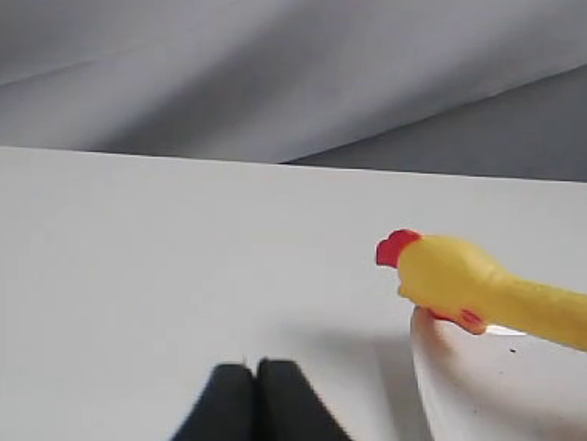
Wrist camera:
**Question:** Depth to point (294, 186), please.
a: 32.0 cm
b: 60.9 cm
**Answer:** b

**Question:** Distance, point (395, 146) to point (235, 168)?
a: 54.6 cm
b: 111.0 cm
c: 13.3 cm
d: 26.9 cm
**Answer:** d

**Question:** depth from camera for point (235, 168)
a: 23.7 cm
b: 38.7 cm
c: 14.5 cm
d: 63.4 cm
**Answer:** d

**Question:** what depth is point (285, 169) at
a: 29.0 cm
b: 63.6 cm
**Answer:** b

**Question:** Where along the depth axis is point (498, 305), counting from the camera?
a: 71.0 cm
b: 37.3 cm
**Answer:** b

